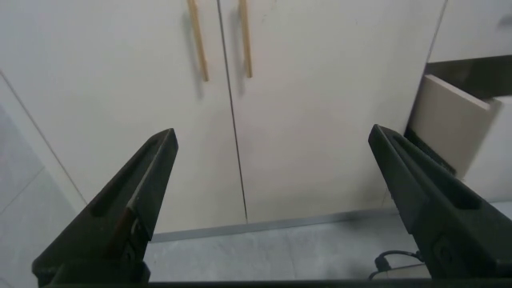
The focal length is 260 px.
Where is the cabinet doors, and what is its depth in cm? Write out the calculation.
Pixel: (224, 96)
Endpoints: (33, 123), (229, 98)
Size in the image = √((229 - 33)² + (123 - 98)²) = 198 px
Actual size ≈ 41.4 cm
Depth = focal length × actual size / size in the image = 260 × 41.4 / 198 = 54.4 cm
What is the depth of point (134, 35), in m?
0.47
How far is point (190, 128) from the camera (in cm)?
58.7
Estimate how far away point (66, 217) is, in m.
0.67
